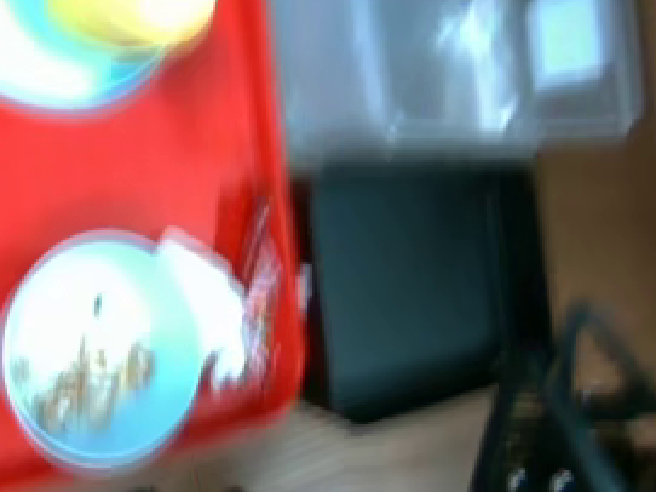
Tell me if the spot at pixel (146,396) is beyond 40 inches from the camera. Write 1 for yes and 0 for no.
0

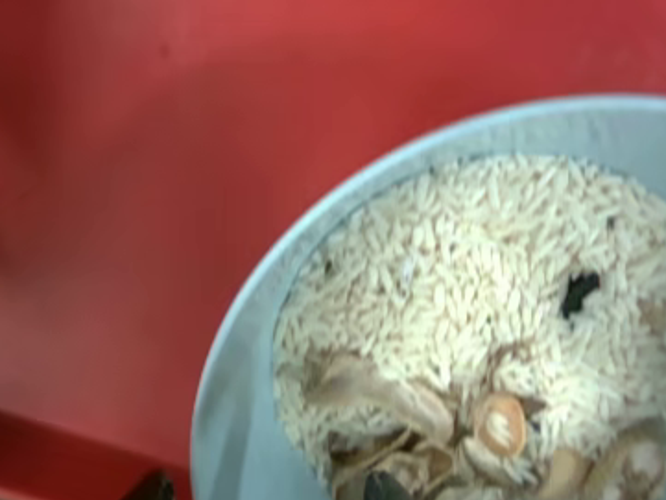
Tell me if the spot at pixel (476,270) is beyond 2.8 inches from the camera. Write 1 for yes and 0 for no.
1

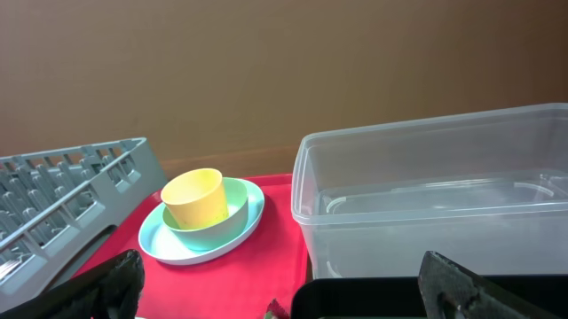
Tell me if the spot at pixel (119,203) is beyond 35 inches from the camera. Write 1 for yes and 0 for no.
0

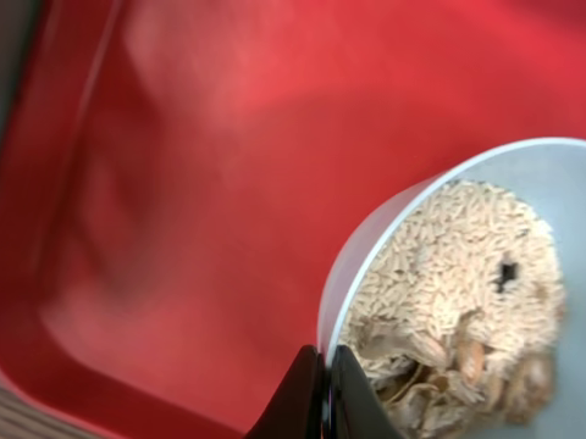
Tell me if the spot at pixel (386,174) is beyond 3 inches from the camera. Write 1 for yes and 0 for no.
1

